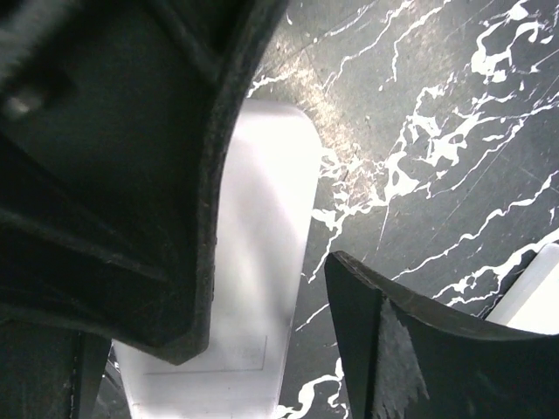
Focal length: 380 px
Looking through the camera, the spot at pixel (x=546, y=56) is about 23.4 centimeters away.
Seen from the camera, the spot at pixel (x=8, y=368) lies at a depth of 6.8 centimeters.
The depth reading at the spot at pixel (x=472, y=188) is 25.4 centimeters.
